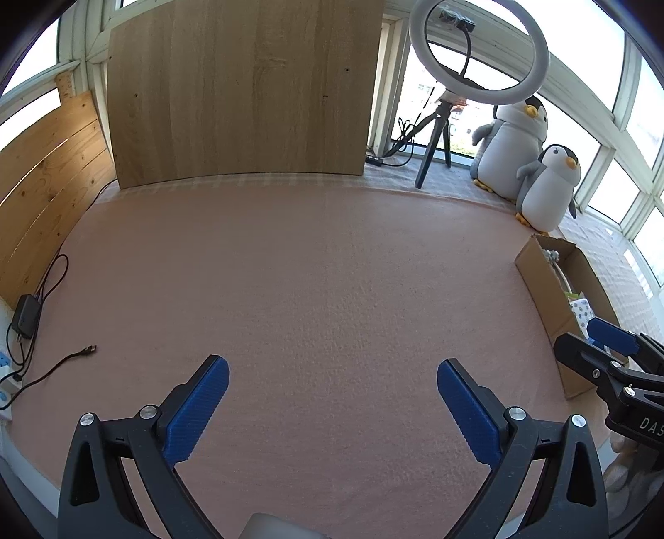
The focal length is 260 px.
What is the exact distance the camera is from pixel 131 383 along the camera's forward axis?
0.191m

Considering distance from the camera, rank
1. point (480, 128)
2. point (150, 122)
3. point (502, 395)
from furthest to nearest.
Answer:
point (480, 128), point (150, 122), point (502, 395)

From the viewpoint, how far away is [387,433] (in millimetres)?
199

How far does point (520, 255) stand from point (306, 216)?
0.357 m

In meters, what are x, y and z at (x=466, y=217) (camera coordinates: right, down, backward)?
(0.246, -0.123, -0.419)

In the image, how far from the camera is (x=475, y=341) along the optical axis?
0.866ft

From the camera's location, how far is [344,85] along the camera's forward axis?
1.128 feet

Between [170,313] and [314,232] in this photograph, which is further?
[314,232]

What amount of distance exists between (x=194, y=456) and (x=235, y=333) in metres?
0.134

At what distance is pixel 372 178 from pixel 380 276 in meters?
0.252

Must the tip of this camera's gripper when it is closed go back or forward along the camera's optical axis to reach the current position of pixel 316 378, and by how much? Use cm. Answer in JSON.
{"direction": "forward", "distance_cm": 9.7}

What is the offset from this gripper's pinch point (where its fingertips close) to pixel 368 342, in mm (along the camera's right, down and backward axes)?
(36, 26, -125)

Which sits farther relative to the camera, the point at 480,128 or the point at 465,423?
the point at 480,128

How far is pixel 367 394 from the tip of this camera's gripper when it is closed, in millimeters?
118

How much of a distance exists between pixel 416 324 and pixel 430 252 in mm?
127

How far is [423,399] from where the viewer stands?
22.0 cm

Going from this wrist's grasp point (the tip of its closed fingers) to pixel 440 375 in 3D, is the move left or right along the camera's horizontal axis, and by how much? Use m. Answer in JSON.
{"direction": "right", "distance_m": 0.050}

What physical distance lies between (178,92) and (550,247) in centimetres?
73.5

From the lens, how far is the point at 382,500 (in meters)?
0.157

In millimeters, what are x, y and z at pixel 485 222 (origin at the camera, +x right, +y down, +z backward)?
(292, -117, -420)

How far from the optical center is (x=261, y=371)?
225 millimetres

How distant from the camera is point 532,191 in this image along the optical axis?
0.395 metres

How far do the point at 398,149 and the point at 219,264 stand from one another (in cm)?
45.1

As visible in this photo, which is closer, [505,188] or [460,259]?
[460,259]

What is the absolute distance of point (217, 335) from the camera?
24.2cm

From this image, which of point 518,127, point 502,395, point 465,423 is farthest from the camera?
point 518,127

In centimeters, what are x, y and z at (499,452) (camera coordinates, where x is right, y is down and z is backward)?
(5.0, 5.1, -5.2)
